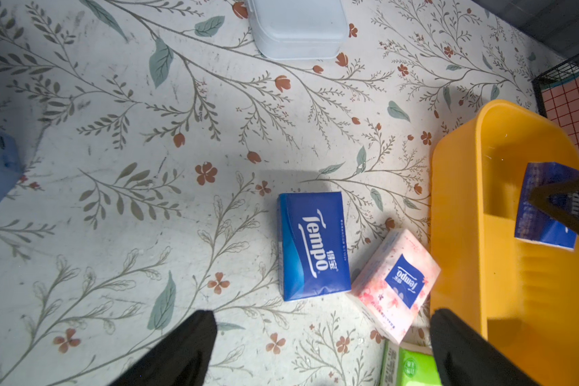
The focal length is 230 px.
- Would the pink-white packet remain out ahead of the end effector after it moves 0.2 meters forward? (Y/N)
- N
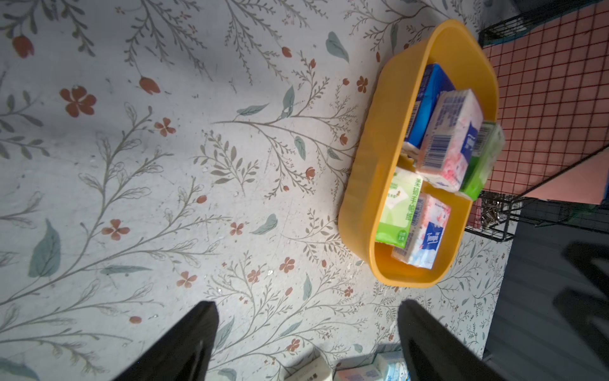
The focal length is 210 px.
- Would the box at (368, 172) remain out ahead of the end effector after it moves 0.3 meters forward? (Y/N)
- N
